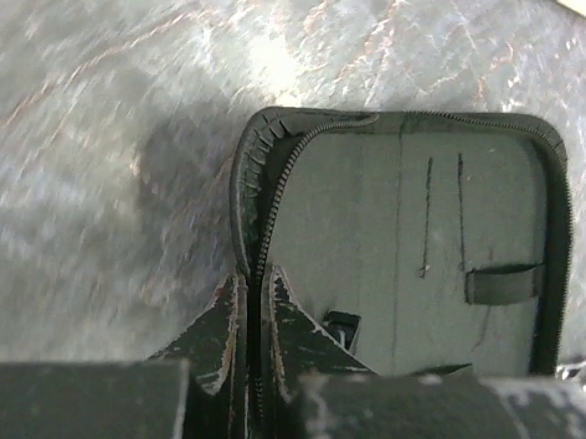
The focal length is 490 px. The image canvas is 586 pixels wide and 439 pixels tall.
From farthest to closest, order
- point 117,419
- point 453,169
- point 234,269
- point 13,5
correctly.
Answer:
point 453,169, point 234,269, point 13,5, point 117,419

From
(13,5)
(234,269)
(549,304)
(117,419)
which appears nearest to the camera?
(117,419)

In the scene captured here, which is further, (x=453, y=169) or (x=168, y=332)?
(x=453, y=169)

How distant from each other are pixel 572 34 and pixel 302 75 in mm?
200

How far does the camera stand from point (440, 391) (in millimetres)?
34

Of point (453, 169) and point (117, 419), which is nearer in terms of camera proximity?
point (117, 419)

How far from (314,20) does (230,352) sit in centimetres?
13.9

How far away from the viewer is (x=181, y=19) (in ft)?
0.50

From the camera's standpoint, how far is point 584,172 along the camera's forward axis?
1.058 feet

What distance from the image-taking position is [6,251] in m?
0.13

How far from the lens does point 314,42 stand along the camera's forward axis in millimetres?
183

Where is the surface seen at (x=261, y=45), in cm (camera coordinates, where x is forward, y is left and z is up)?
(17.0, 1.1, 6.1)

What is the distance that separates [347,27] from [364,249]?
8.9cm

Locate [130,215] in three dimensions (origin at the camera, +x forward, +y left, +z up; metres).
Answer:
(0.151, 0.051, 0.001)

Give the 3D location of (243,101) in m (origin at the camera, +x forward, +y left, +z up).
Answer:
(0.169, 0.017, 0.041)

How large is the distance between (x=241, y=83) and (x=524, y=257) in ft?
0.60

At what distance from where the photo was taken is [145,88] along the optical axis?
14.8cm

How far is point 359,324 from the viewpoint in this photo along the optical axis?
8.17 inches

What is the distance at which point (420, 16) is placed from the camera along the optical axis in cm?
21.4

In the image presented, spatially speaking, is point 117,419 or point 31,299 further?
point 31,299

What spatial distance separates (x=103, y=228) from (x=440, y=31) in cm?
17.1

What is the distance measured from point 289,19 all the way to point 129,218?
92 millimetres

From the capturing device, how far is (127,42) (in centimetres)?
14.3
